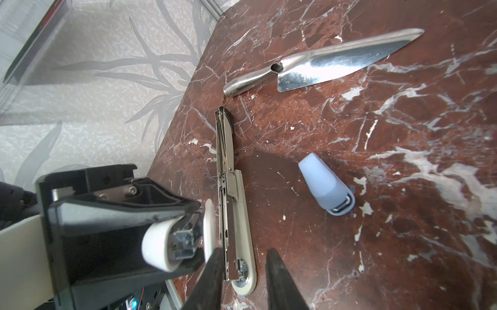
Based on real dimensions, which is larger, the long beige stapler at x=238, y=212 or the small blue stapler at x=325, y=185?
The long beige stapler

left or right: which way should the metal trowel move to be centred horizontally in the shot?
Left

Toward the metal trowel: does the small blue stapler at x=325, y=185 go closer to the camera or farther from the camera?
Farther

Does sliding the small blue stapler at x=325, y=185 across to the long beige stapler at x=238, y=212 bring it closer to the camera or take it farther from the camera?
Farther

Image question: is the small blue stapler at x=325, y=185 up or down from the metal trowel?
Down

In this photo, would you say the metal trowel is down or up from the long beige stapler at x=238, y=212?
Up

Horizontally, relative to the metal trowel, is the long beige stapler at x=238, y=212 left or right in the picture?
Left

